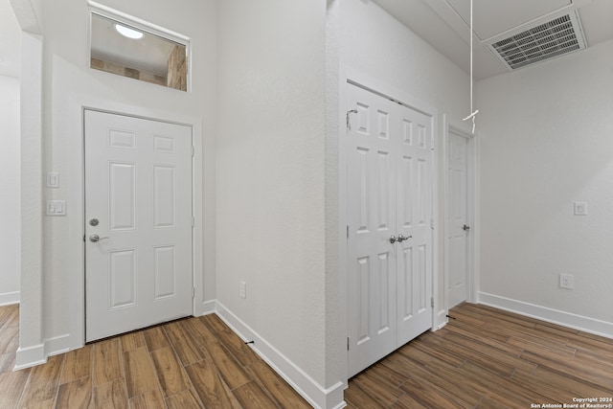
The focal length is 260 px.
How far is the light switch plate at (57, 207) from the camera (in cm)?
204.0
